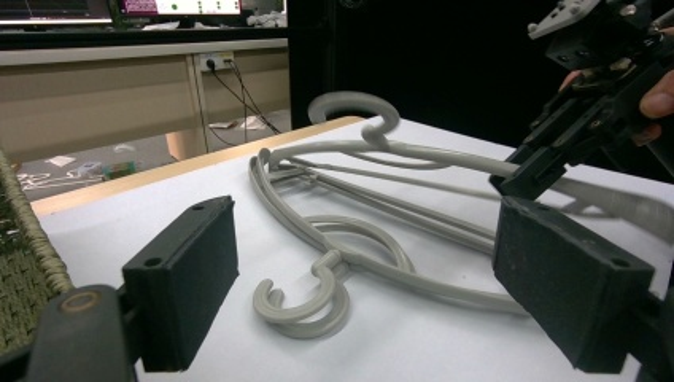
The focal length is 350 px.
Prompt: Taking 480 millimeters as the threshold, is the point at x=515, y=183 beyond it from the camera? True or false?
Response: False

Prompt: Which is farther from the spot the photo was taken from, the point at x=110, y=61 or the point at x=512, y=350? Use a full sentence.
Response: From the camera's viewpoint, the farther of the point at x=110, y=61 and the point at x=512, y=350 is the point at x=110, y=61.

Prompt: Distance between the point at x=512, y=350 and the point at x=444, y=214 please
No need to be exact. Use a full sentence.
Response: The actual distance between the point at x=512, y=350 and the point at x=444, y=214 is close to 182 millimeters.

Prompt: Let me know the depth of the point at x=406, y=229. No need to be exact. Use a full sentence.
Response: The point at x=406, y=229 has a depth from the camera of 370 millimeters.

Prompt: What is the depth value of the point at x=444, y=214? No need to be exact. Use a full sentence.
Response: From where the picture was taken, the point at x=444, y=214 is about 398 millimeters away.

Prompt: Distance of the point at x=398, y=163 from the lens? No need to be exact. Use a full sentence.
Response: The estimated depth of the point at x=398, y=163 from the camera is 515 millimeters.

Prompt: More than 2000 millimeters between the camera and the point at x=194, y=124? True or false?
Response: False

